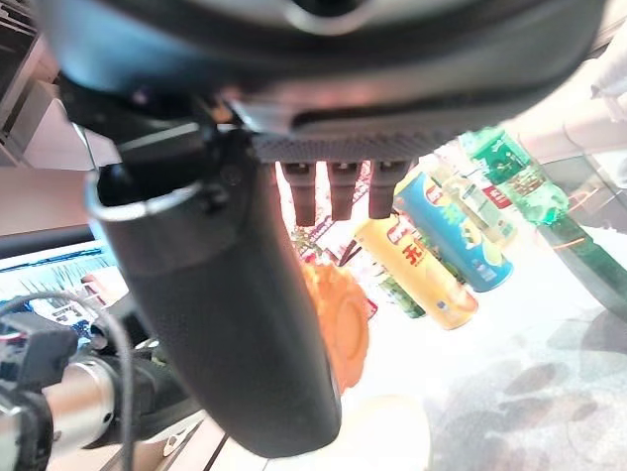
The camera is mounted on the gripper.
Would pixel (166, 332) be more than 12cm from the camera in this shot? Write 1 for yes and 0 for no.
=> 0
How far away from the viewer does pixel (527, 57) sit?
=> Approx. 4.5cm.
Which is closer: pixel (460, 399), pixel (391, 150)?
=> Pixel (391, 150).
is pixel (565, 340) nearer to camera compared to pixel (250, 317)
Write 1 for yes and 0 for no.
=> 0
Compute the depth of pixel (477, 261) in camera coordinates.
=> Approx. 35.8cm.
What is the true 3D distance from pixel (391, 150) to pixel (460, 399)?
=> Approx. 36.8cm.
